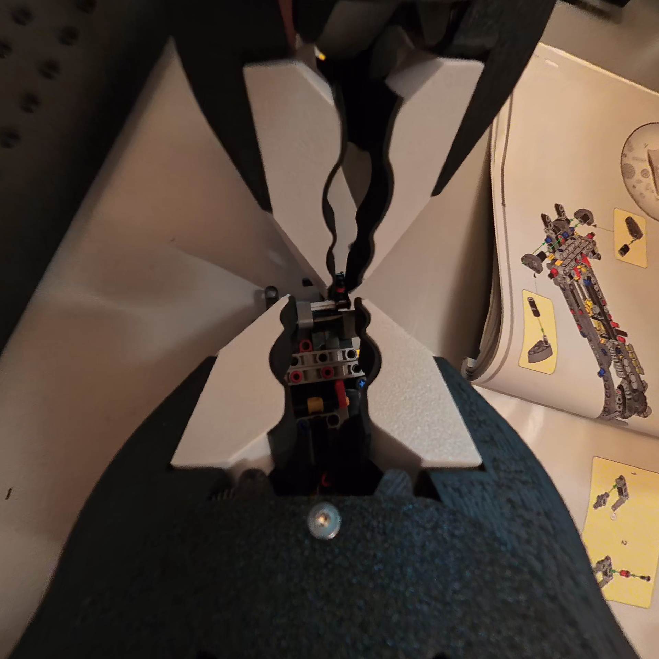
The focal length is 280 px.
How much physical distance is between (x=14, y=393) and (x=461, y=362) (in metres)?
0.255

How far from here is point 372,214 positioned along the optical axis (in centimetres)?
11.3

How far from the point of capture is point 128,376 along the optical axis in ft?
0.504

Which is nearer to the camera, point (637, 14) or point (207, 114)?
point (207, 114)

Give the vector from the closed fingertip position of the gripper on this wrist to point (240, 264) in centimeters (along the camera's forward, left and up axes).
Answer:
(1.6, 5.4, 2.4)

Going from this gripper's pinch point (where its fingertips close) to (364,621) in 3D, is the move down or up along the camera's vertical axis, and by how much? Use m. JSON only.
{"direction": "down", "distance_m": 0.056}

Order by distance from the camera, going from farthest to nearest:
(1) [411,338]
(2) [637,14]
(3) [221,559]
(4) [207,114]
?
(2) [637,14] > (1) [411,338] > (4) [207,114] > (3) [221,559]

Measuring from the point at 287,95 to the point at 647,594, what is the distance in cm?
33.0

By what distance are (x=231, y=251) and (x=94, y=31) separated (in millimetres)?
133

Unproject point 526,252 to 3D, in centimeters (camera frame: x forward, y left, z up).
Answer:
(17.6, -12.5, 4.9)

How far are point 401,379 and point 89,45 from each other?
0.770 ft

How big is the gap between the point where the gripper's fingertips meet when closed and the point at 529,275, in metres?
0.125

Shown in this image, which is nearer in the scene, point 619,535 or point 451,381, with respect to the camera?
point 451,381

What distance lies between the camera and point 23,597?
0.448 feet

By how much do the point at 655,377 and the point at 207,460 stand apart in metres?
0.263

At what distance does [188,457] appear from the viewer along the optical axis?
0.210 ft

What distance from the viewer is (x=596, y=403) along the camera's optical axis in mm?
165

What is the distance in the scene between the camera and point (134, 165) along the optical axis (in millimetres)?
166

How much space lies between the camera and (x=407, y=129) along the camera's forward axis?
86 mm

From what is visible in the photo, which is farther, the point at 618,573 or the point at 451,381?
the point at 618,573

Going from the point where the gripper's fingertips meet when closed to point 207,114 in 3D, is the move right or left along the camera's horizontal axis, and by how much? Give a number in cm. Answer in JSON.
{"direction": "left", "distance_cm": 3.1}

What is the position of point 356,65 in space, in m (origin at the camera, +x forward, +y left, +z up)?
(0.096, -0.009, 0.092)

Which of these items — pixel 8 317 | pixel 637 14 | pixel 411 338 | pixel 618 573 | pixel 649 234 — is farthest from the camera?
pixel 637 14

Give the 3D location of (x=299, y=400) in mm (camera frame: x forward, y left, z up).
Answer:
(146, 16, -37)

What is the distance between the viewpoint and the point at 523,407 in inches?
7.02

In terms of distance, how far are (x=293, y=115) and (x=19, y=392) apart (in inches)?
7.57

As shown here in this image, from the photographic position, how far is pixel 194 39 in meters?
0.062
